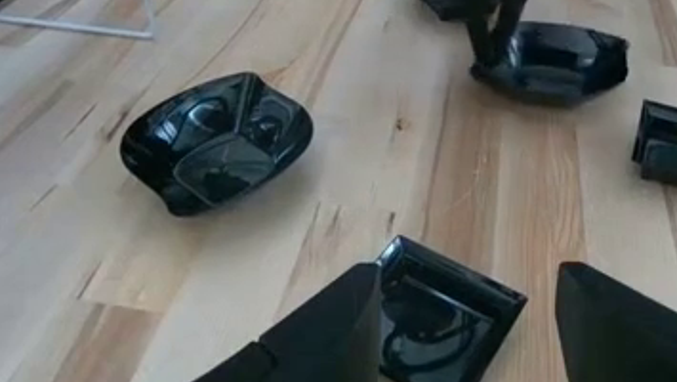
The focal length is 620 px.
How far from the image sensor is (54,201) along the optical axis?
31.5cm

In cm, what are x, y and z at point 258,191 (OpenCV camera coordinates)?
(-3.9, 0.0, 31.6)

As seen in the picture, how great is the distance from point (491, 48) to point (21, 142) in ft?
0.870

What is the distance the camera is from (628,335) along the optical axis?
2.91 inches

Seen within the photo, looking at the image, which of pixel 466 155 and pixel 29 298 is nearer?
pixel 29 298

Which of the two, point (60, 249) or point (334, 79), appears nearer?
point (60, 249)

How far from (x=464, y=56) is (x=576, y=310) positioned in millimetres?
337

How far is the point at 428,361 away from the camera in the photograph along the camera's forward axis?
0.233 metres

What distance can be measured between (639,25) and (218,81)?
31.2 cm

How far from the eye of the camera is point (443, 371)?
23.0 cm

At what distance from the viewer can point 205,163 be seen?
0.300 m

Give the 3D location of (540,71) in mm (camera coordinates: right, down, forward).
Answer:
(122, -72, 359)

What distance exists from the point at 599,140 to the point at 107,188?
0.265 m

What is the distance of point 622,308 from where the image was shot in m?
0.081

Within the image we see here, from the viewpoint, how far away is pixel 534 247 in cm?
28.2

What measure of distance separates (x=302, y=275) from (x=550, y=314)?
109mm

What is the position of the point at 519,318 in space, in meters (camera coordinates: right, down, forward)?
(0.077, 0.054, 0.255)

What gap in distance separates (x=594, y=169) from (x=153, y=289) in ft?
0.748

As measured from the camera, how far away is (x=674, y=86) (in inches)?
14.89

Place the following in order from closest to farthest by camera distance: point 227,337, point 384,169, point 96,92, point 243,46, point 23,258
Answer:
point 227,337
point 23,258
point 384,169
point 96,92
point 243,46

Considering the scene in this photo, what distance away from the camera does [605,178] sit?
315mm

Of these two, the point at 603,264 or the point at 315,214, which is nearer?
the point at 603,264

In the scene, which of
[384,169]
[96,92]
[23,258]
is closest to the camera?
[23,258]
